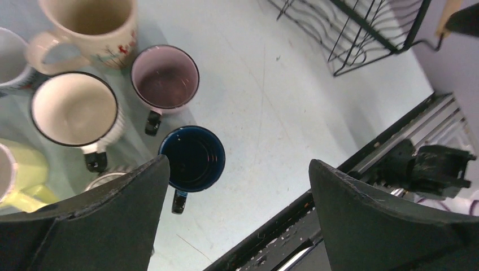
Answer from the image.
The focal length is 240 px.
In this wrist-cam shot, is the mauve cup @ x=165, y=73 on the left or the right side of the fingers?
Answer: Left.
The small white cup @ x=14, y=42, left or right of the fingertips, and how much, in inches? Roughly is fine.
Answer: 10 in to the left.
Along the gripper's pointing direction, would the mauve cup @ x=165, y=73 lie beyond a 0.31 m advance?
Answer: Nope.
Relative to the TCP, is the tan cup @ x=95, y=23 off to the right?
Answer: Nope.
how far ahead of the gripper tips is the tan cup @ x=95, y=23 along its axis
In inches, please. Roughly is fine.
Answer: 9 in.
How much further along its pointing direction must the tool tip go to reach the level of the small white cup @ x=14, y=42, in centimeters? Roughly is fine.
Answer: 18 cm.
